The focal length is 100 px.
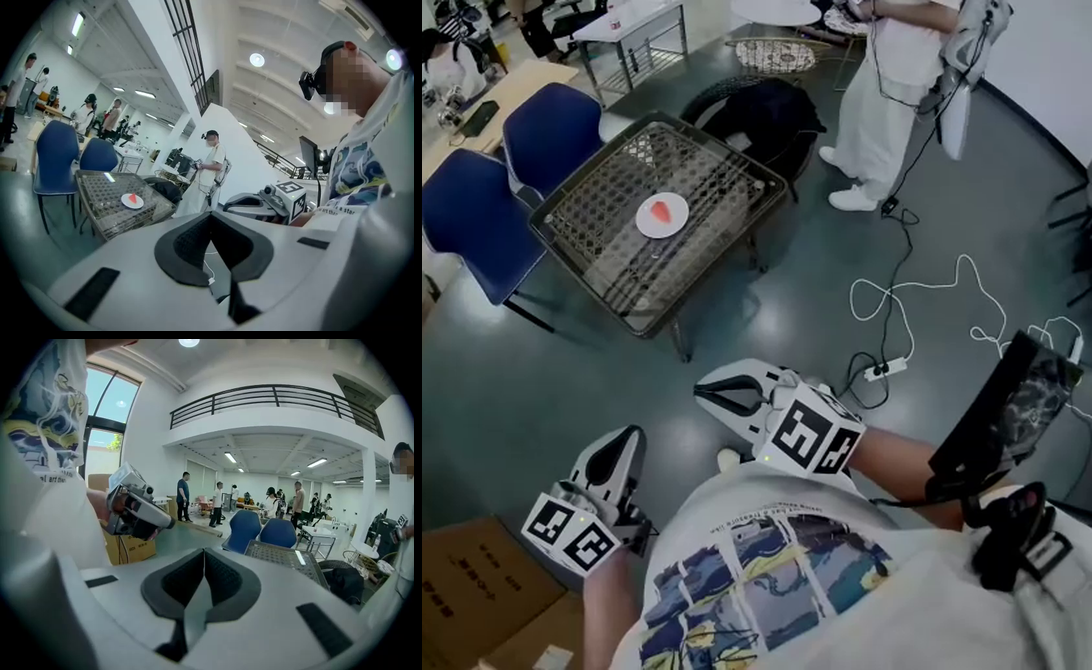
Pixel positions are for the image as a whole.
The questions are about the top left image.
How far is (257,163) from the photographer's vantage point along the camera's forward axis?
354.5 cm

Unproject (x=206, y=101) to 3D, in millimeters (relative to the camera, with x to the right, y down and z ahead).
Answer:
(-69, -2716, 3775)

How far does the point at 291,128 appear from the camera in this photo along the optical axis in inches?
198.06

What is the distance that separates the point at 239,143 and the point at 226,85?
3.278m

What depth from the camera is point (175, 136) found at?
9.716ft

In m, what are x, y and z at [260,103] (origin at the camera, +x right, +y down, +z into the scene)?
(3.117, -3.663, 4.880)

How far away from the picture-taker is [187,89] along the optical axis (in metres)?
2.173

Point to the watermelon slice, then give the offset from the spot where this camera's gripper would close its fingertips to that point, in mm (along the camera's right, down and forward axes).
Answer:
[132, 198], offset (-523, 180, 441)

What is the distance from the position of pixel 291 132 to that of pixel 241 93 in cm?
428.1

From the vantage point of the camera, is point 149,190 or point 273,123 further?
point 273,123

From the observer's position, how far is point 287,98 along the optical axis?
360.8 centimetres

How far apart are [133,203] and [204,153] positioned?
3192 millimetres

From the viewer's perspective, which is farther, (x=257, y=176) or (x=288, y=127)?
(x=288, y=127)

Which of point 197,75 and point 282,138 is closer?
point 197,75

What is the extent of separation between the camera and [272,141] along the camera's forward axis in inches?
274.61

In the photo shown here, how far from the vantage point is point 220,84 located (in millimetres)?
3886

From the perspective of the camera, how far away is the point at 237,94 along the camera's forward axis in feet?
16.992

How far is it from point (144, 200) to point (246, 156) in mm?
3570
